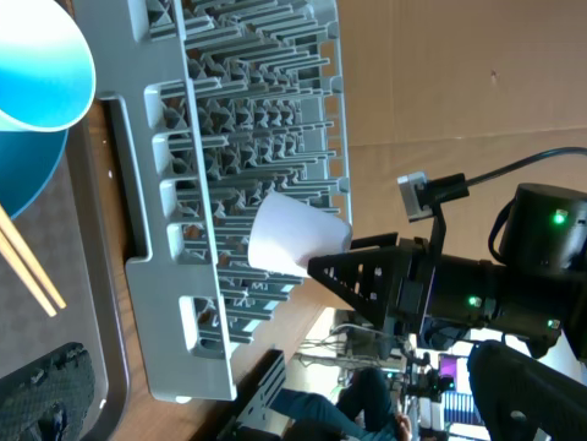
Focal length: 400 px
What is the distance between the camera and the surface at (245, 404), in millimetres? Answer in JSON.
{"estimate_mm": 567}

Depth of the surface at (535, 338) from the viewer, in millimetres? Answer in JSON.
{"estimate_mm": 322}

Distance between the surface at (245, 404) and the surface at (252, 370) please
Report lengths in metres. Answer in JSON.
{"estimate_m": 0.070}

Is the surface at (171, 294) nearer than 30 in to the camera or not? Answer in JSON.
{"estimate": true}

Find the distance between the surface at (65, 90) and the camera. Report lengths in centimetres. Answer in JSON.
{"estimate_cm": 23.8}

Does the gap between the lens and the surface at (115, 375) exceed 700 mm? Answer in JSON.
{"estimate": false}

